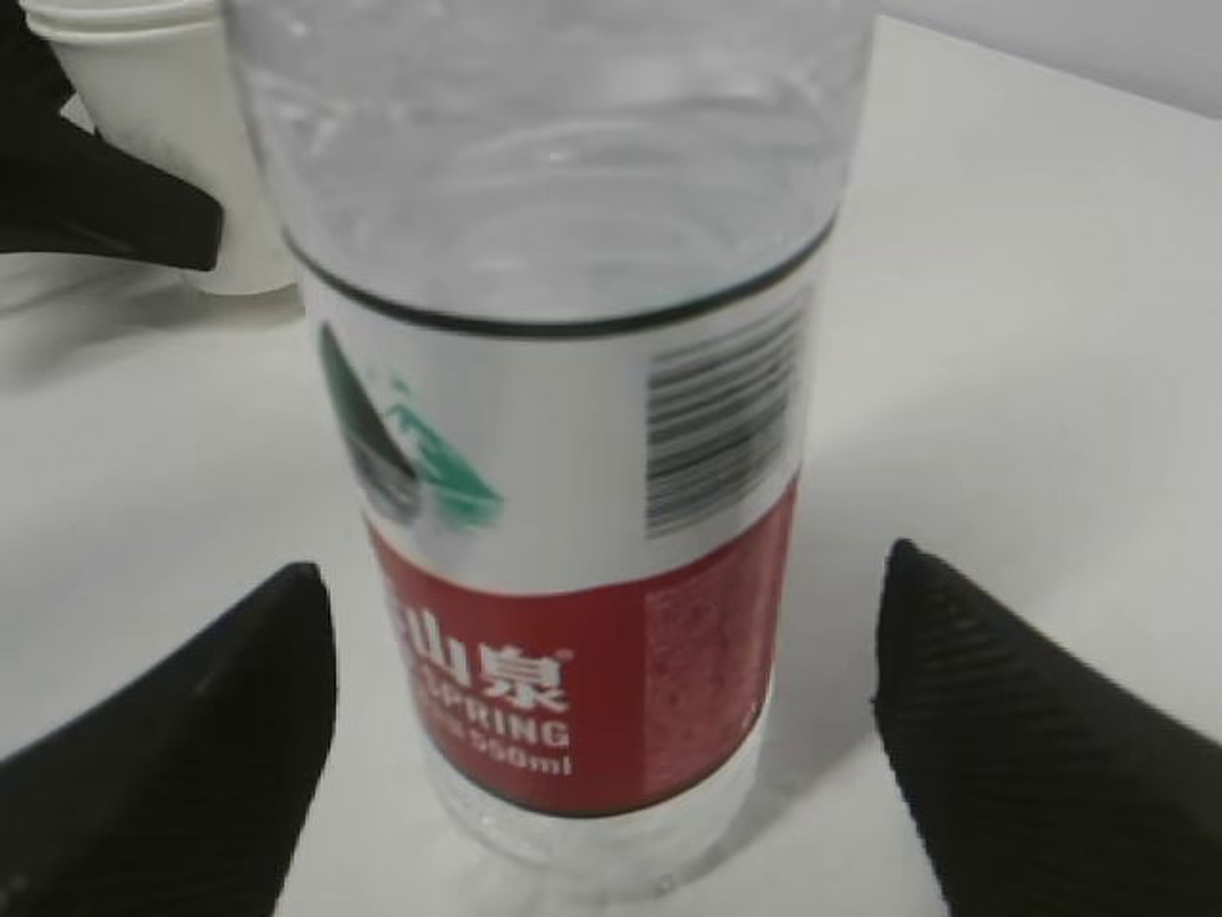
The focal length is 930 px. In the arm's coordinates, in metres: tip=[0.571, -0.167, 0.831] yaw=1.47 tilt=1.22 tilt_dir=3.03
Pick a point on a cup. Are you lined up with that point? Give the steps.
Cup: pixel (174, 151)
Spot straight below the gripper: (606, 620)
Error right in the image ≈ -0.118 m
Error up in the image ≈ 0.181 m
Image right, in the arm's axes = (cos(yaw), sin(yaw)) = (cos(1.47), sin(1.47)) = (0.101, 0.995)
Image up, in the arm's axes = (-sin(yaw), cos(yaw)) = (-0.995, 0.101)
Move = error right · image right + error up · image up = -0.118 · (0.101, 0.995) + 0.181 · (-0.995, 0.101) = (-0.192, -0.099) m
Target = tip + move = (0.571, -0.167) + (-0.192, -0.099) = (0.379, -0.266) m
Distance to move = √((-0.192)² + (-0.099)²) = 0.216 m
Lined up (within 0.02 m)? 0.216 ≥ 0.02, so no
